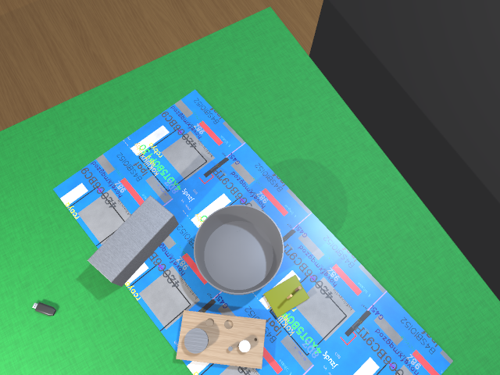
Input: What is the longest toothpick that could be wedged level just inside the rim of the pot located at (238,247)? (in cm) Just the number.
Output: 13.9
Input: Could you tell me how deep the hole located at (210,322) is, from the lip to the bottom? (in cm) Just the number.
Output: 0.3
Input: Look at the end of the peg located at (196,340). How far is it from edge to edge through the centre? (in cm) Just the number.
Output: 3.7
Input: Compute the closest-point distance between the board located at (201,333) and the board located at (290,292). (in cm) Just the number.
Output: 1.8
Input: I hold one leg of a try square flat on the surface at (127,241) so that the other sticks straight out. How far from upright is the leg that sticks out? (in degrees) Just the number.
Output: 0
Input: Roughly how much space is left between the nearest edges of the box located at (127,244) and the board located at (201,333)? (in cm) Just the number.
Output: 10.6
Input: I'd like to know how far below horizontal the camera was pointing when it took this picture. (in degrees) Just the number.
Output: 70
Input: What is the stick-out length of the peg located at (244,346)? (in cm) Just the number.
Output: 0.8
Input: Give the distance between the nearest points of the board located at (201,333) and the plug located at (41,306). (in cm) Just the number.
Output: 20.7
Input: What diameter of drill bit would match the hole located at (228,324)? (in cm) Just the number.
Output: 1.4
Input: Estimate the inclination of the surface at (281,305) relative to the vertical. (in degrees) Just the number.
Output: 90
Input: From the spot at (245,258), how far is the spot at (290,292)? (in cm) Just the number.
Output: 9.4
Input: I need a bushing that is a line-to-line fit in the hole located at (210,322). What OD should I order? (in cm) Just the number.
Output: 1.3
